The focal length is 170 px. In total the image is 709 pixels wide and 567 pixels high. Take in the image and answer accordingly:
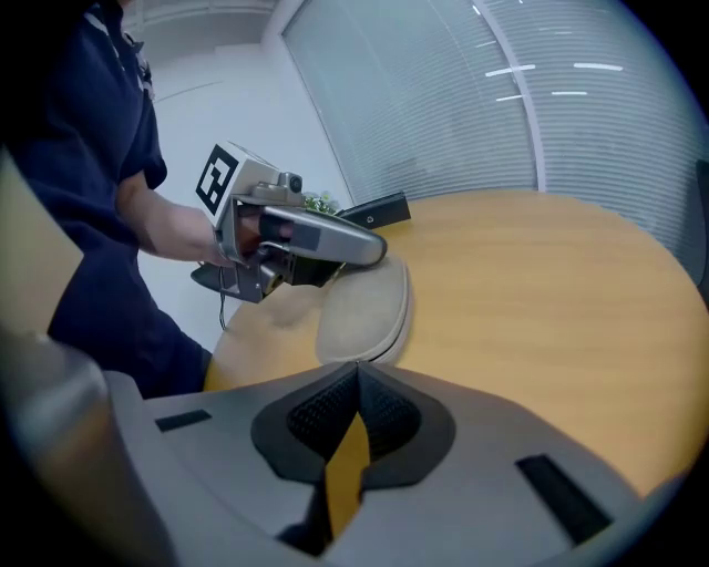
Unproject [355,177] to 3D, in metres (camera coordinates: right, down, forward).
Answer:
(-0.011, -0.674, 0.999)

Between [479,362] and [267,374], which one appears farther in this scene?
[267,374]

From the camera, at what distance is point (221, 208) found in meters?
0.113

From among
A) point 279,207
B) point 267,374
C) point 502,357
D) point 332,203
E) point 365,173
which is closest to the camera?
point 502,357

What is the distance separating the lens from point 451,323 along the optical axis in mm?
141

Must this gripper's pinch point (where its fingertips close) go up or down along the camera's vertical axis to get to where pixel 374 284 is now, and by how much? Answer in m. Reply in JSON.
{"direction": "up", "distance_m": 0.050}

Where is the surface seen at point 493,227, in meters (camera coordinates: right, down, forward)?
(0.265, -0.102, 0.263)

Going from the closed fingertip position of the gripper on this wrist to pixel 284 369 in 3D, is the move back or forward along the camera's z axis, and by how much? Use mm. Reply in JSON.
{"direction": "forward", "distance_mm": 59}

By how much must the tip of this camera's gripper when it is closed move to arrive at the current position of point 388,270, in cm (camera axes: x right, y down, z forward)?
(3.6, -6.2, 4.6)

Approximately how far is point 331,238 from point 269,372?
0.546ft

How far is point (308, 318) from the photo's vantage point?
0.236m

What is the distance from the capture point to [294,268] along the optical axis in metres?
0.195

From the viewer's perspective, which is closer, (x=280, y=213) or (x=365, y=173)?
(x=280, y=213)

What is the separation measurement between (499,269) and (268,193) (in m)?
0.268

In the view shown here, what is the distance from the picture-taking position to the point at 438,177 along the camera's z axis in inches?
26.91

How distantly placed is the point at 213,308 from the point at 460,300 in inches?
38.98

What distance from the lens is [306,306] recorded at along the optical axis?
0.267 meters

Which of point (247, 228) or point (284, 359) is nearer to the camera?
point (247, 228)

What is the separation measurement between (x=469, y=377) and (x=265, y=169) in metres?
0.244

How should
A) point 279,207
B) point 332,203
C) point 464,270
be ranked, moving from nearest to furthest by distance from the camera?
point 279,207
point 464,270
point 332,203

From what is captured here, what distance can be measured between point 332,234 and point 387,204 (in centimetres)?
41.1

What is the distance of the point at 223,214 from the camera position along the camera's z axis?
11.6 cm

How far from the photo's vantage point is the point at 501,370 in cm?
8.8

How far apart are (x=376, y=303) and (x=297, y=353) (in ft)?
0.384

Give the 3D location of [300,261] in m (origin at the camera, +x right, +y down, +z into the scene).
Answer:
(-0.066, -0.022, 0.191)

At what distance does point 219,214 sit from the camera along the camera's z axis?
0.376 ft

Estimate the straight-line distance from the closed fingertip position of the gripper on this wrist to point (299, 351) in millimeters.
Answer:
101
